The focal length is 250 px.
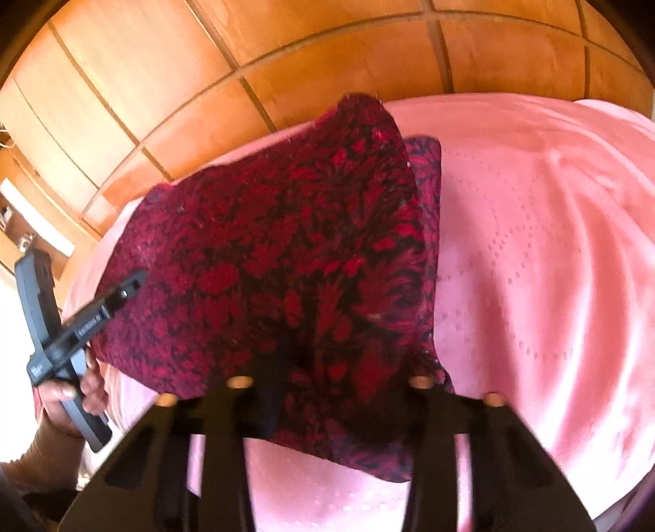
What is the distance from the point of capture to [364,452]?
8.0 centimetres

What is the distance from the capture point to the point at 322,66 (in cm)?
37.4

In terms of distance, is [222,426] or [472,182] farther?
[472,182]

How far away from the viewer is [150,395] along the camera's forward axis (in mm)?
191

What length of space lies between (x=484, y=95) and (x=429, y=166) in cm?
33.7

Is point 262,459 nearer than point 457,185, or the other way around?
point 262,459

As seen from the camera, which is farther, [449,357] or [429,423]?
[449,357]

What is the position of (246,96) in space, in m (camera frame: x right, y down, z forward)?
(-0.178, -0.391, 0.436)

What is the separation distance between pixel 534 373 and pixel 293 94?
584 millimetres

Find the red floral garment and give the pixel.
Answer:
[287, 254]

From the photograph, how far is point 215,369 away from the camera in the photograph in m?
0.137

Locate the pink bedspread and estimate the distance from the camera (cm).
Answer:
[532,246], 13.8 cm

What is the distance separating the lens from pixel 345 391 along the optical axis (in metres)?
0.095

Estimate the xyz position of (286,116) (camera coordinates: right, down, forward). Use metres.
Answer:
(-0.090, -0.353, 0.483)

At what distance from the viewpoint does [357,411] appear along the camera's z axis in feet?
0.288

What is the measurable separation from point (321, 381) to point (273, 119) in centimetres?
56.5

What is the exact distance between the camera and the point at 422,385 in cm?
7.7

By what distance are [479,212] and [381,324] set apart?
143mm

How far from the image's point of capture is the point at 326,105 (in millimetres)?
456
